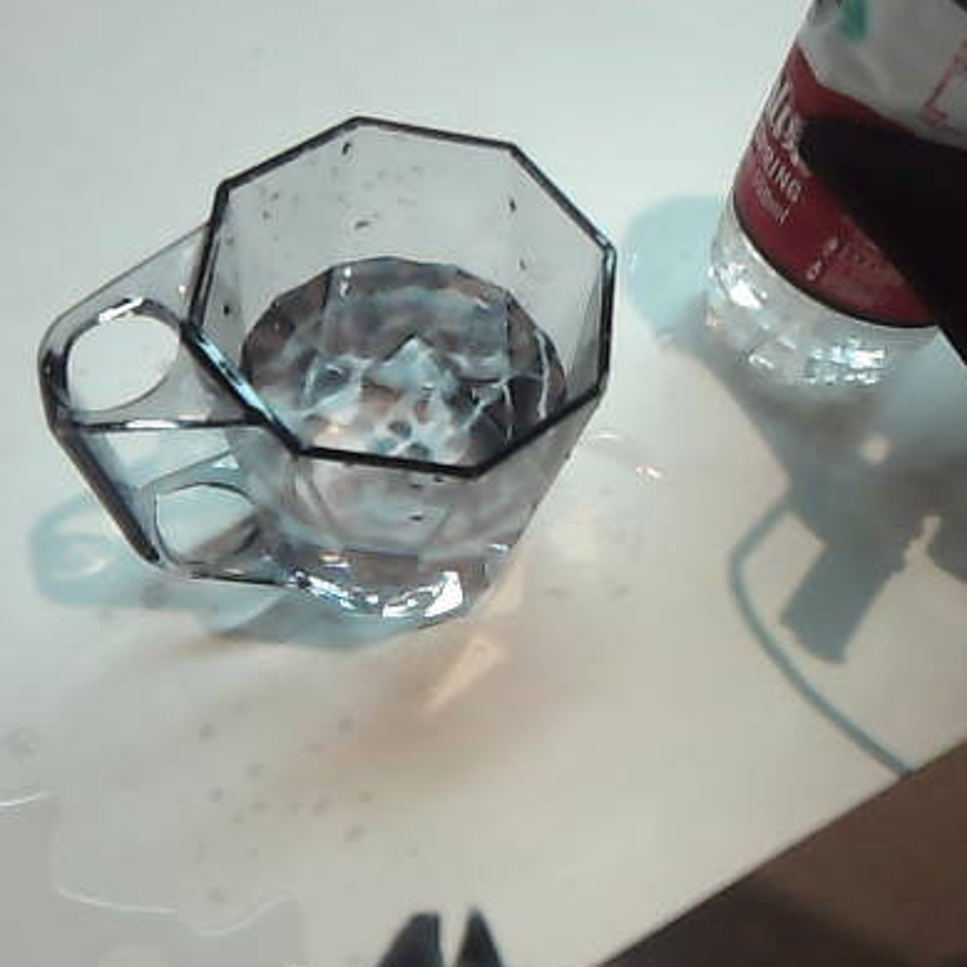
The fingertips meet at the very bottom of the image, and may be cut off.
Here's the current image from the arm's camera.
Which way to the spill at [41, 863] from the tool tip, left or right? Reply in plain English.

From the hand's current position, the spill at [41, 863] is to the left.

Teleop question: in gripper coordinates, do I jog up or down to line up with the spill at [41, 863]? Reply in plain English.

In gripper coordinates, the vertical direction toward the spill at [41, 863] is down.

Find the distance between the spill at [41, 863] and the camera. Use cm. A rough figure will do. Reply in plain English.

Looking through the camera, the spill at [41, 863] is about 25 centimetres away.

